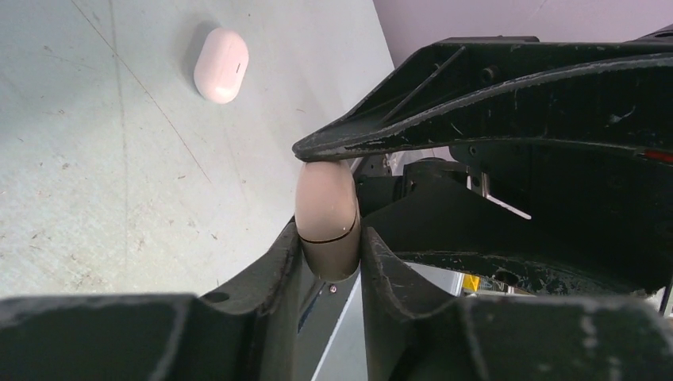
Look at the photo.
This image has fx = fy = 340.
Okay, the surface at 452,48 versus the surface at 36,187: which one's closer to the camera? The surface at 452,48 is closer.
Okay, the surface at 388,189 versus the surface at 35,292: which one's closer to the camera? The surface at 35,292 is closer.
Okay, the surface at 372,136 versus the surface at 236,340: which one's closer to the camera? The surface at 236,340 is closer.
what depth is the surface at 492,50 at Depth: 121 millimetres.
